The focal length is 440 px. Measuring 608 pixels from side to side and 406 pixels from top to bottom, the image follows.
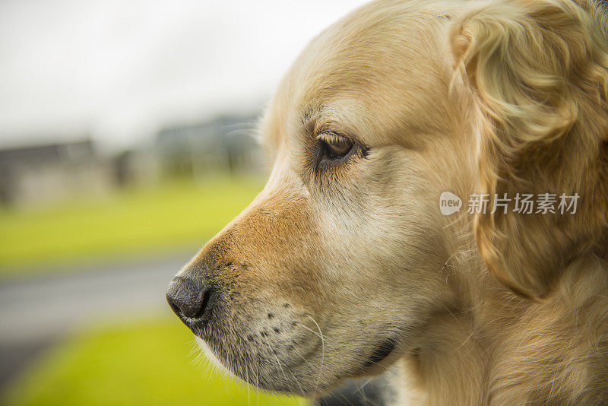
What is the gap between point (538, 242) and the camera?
1.17 meters

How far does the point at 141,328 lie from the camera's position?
698 centimetres

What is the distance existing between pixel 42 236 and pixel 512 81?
21.4 metres

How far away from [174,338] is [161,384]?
1.39 metres

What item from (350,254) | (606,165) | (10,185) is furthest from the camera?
(10,185)

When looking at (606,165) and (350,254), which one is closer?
(606,165)

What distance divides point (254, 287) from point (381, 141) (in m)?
0.61

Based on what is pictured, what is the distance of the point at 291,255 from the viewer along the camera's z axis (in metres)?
1.45

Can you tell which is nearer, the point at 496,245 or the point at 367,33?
the point at 496,245

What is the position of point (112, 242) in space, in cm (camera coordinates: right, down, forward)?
(-719, 147, 1634)

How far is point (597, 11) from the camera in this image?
1.28 m

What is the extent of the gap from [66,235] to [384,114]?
20.5m

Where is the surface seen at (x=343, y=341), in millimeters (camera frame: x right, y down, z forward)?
(129, 448, 1409)

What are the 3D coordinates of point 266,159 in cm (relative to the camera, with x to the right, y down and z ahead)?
(-18, -21, 209)

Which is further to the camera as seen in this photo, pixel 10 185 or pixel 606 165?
pixel 10 185

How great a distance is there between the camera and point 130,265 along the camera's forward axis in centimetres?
1227

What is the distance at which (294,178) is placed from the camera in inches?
62.5

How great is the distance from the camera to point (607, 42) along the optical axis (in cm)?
123

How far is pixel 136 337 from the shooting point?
649 cm

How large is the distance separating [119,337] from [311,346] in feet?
20.2

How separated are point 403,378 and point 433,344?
15.1 inches

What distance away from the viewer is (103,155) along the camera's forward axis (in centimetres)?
2825

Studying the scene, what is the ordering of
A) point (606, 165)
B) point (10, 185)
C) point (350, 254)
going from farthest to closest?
point (10, 185) → point (350, 254) → point (606, 165)
